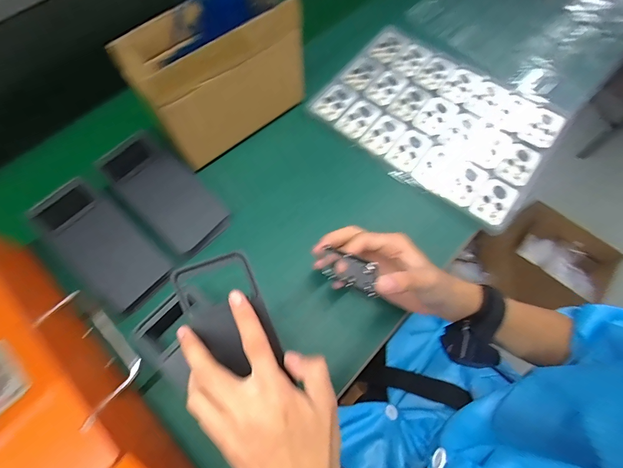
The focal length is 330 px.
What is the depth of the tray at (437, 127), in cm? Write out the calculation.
Opposite edges: (338, 76), (533, 175)
Real span ≈ 31.7 cm
Span in pixels = √((533 - 338)² + (175 - 76)²) = 219 px
Distance from the camera = focal length × real span / span in pixels = 330 × 31.7 / 219 = 47.8 cm
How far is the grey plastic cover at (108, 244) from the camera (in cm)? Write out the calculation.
Opposite edges: (52, 192), (146, 294)
Real span ≈ 15.7 cm
Span in pixels = √((146 - 52)² + (294 - 192)²) = 139 px
Distance from the camera = focal length × real span / span in pixels = 330 × 15.7 / 139 = 37.3 cm
